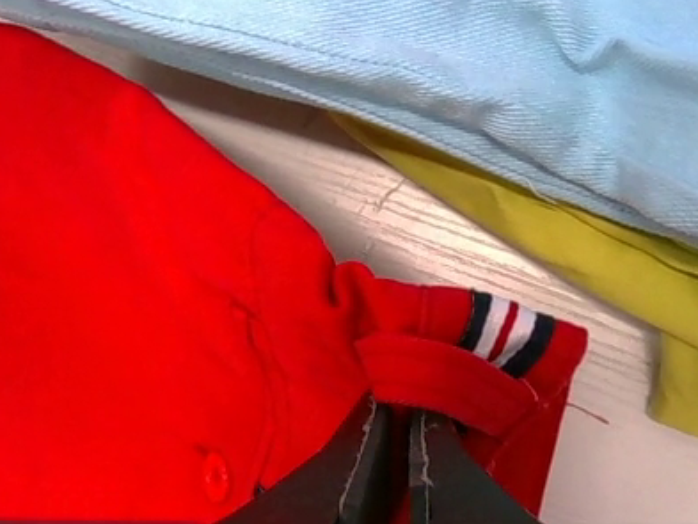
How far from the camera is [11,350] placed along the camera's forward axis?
0.279 m

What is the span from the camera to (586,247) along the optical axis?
21.9 centimetres

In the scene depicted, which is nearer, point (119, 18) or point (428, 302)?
point (428, 302)

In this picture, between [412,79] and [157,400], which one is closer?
[412,79]

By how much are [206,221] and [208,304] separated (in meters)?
0.029

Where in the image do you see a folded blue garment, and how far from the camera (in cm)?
(483, 20), 20.0 cm

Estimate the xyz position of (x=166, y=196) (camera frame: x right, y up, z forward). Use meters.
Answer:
(-0.064, 0.023, 0.258)

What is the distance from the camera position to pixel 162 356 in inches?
10.33

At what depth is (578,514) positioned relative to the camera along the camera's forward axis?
24.7 cm

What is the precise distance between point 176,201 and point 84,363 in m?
0.072

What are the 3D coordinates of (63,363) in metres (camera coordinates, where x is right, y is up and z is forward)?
(-0.107, -0.039, 0.273)

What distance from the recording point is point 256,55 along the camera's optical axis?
195mm

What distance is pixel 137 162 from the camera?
0.263m

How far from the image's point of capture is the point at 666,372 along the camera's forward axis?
226 mm

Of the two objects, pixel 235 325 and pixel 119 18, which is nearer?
pixel 119 18

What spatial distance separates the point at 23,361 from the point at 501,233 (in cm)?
18.7

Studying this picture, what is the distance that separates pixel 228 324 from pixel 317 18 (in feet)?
0.357

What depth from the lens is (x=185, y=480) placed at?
0.254 m
